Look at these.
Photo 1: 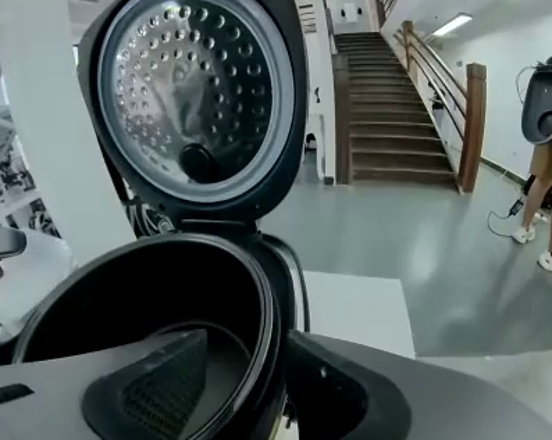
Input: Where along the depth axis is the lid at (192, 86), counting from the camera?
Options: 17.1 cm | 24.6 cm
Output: 17.1 cm
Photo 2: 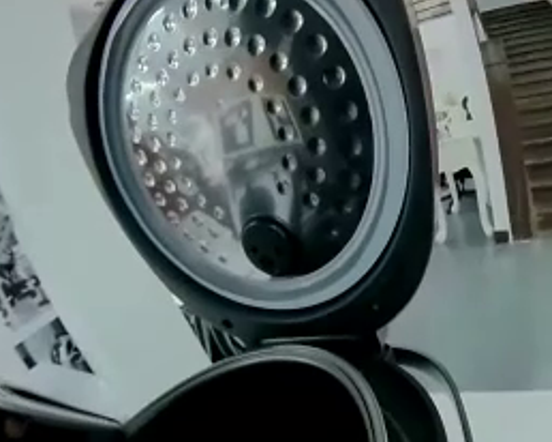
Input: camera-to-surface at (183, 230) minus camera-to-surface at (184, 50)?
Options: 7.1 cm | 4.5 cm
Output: 7.1 cm
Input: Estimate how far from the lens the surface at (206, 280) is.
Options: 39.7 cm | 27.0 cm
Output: 27.0 cm
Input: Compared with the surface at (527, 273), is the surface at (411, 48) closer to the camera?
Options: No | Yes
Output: Yes
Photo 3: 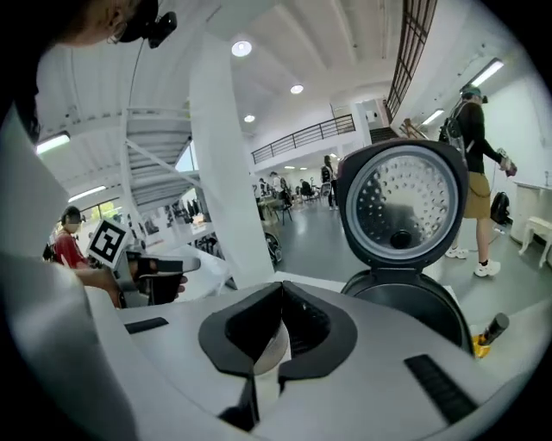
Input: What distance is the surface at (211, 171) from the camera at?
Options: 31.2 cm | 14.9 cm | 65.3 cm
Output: 65.3 cm
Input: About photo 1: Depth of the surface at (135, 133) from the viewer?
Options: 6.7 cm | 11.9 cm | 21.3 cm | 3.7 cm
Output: 21.3 cm
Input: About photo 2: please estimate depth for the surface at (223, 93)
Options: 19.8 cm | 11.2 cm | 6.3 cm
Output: 19.8 cm
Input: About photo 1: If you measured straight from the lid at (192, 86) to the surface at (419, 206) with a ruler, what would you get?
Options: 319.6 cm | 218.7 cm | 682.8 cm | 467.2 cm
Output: 218.7 cm
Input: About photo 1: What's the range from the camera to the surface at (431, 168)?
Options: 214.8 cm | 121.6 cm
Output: 214.8 cm
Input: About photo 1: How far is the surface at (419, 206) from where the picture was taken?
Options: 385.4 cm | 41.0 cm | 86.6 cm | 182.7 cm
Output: 182.7 cm
